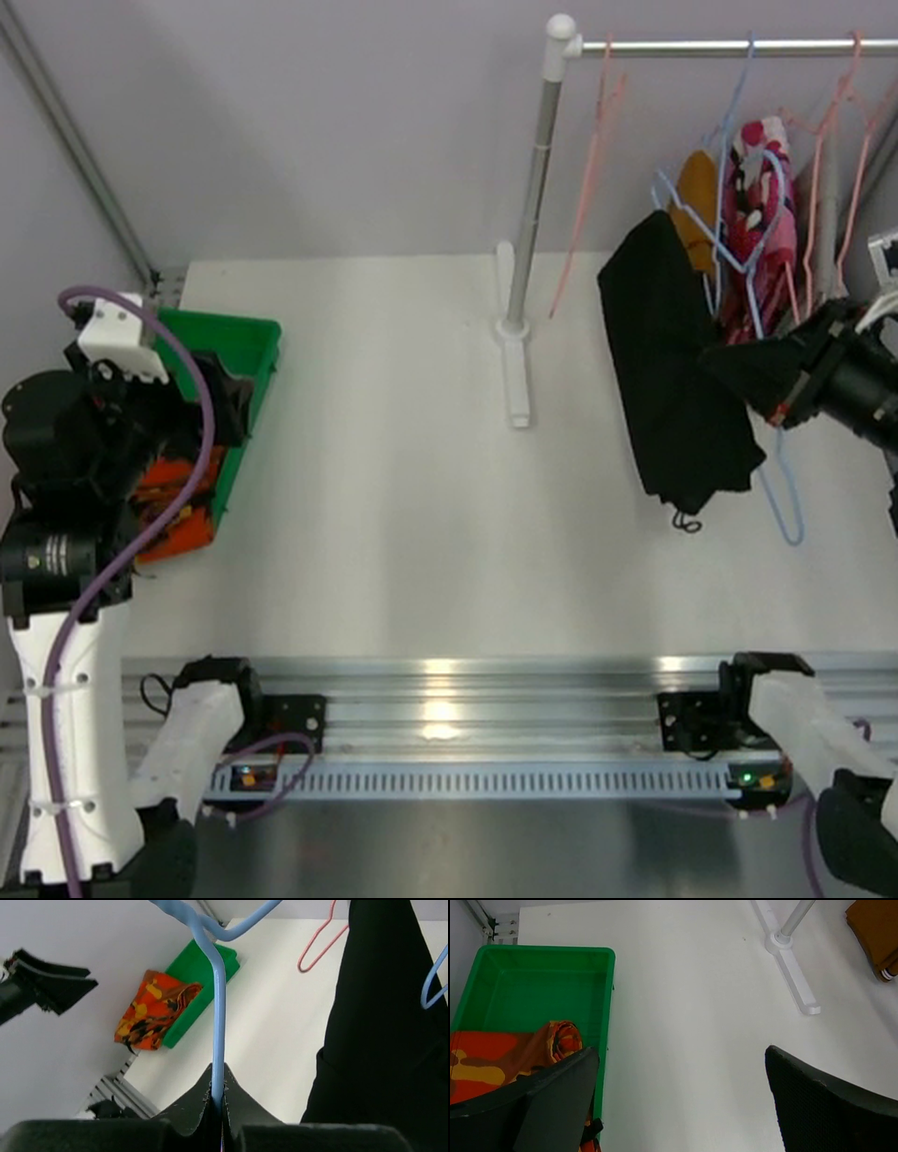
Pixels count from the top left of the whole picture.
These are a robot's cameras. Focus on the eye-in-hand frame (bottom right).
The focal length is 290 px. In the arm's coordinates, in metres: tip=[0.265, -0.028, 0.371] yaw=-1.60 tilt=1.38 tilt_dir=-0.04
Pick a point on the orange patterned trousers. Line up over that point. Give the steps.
Orange patterned trousers: at (488, 1063)
Spot straight below the gripper: (664, 1135)
Offset right in the image: about -0.258 m
Offset up in the image: about 0.080 m
Image right, in the arm's axes = (cos(yaw), sin(yaw)) = (cos(-1.60), sin(-1.60)) = (-0.029, -1.000)
Image up, in the arm's axes = (-sin(yaw), cos(yaw)) = (1.000, -0.029)
Move = offset right * image right + offset up * image up = -0.258 * (-0.029, -1.000) + 0.080 * (1.000, -0.029) = (0.087, 0.256) m
Goal = tip + move = (0.265, -0.028) + (0.087, 0.256) = (0.352, 0.228) m
Length of the move = sqrt(0.087^2 + 0.256^2) = 0.270 m
Lined up before moving (within 0.02 m)? 0.270 >= 0.02, so no
